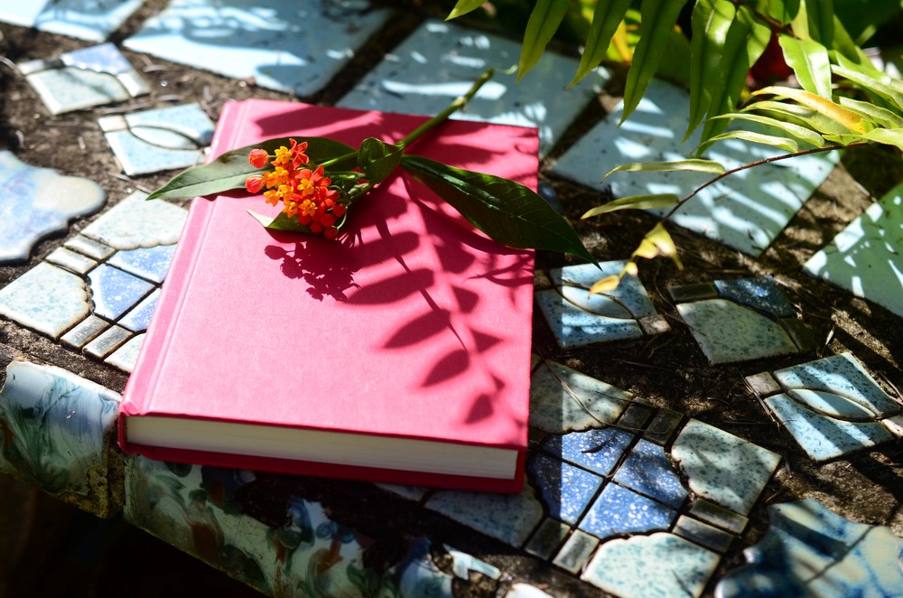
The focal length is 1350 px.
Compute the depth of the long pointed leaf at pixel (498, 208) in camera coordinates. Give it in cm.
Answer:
54.8 centimetres
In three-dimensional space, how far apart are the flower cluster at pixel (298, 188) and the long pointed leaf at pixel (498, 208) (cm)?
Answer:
8.2 centimetres
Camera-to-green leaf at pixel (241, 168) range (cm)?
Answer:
56.5 centimetres
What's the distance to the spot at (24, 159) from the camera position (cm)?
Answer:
61.0 centimetres
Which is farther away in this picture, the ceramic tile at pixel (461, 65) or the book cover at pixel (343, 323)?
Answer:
the ceramic tile
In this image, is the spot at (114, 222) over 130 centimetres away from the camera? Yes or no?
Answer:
no
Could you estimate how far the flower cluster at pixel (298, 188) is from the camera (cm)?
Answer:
52.7 centimetres
